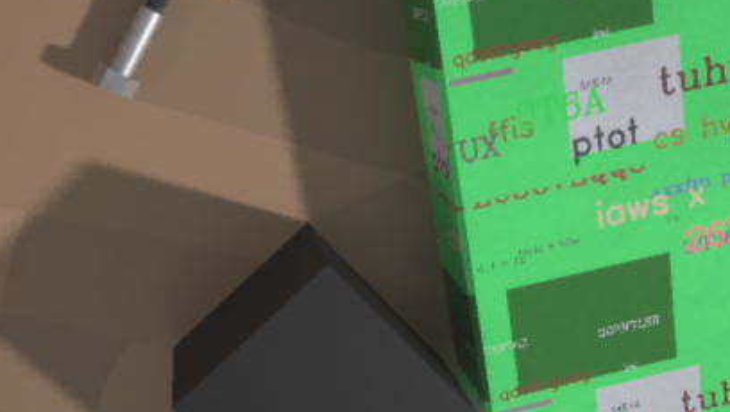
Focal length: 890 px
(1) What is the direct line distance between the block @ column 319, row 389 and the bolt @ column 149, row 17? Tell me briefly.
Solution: Around 6.4 cm, point to point.
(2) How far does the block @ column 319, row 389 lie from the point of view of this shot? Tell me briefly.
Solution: Roughly 14.0 cm from the viewpoint.
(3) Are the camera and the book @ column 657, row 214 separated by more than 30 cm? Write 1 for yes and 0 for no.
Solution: 0
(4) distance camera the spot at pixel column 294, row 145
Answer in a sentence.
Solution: The camera is 15.3 cm from the spot at pixel column 294, row 145.
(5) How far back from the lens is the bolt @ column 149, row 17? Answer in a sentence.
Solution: It's about 13.8 cm away.
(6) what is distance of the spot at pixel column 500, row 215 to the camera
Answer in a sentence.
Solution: The spot at pixel column 500, row 215 sits about 14.5 cm away.
